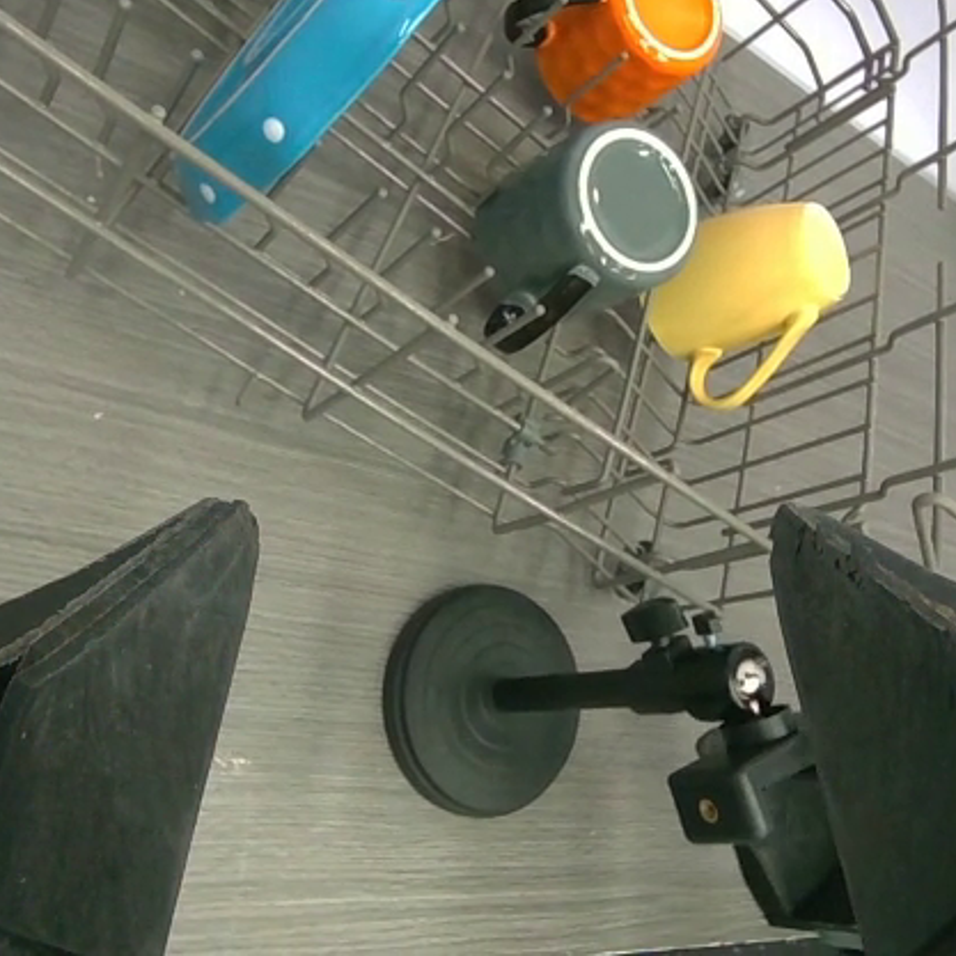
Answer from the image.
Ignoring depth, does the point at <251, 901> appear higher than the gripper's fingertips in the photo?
no

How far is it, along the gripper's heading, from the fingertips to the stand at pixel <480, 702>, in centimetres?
around 8.9 cm

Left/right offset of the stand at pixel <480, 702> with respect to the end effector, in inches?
0.8 in left

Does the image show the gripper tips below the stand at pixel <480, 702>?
no

